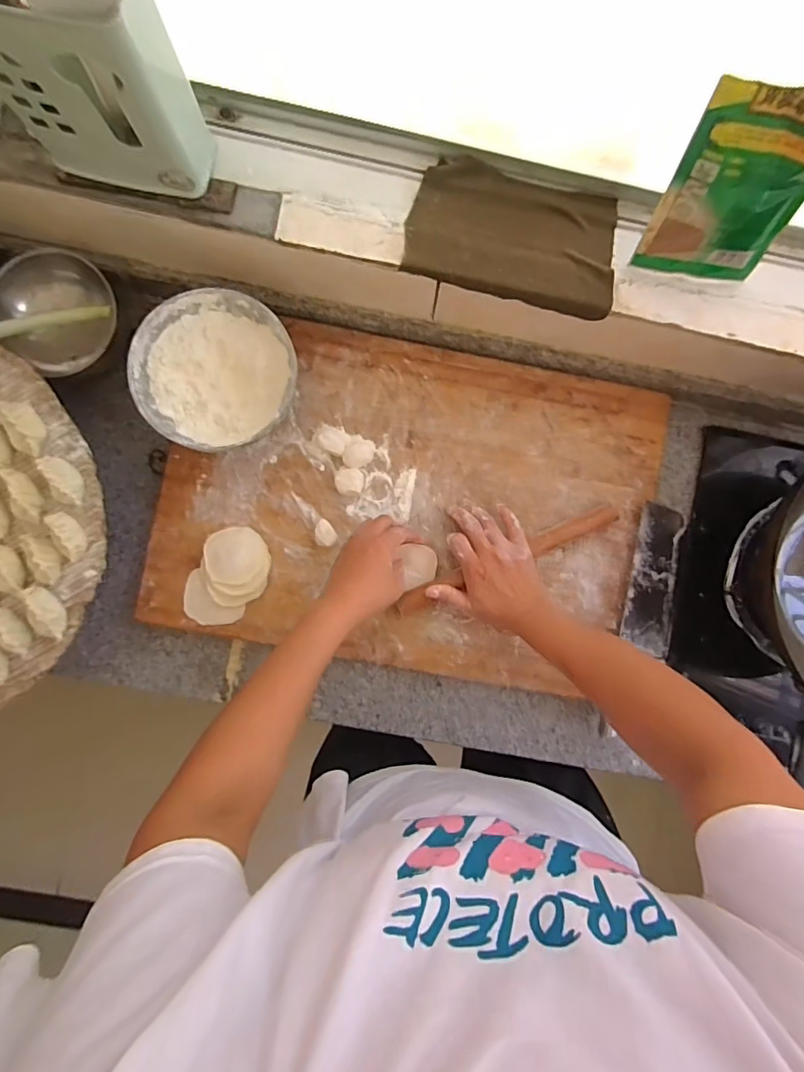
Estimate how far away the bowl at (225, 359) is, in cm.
56.7
